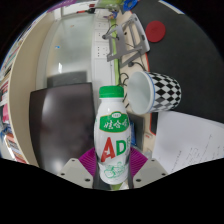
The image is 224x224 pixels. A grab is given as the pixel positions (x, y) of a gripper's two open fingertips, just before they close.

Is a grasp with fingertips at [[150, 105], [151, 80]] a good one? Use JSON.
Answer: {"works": false, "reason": "too_narrow"}

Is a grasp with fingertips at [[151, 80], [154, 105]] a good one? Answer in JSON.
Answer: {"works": false, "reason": "too_narrow"}

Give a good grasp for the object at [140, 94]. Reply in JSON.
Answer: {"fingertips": [[150, 70], [150, 115]]}

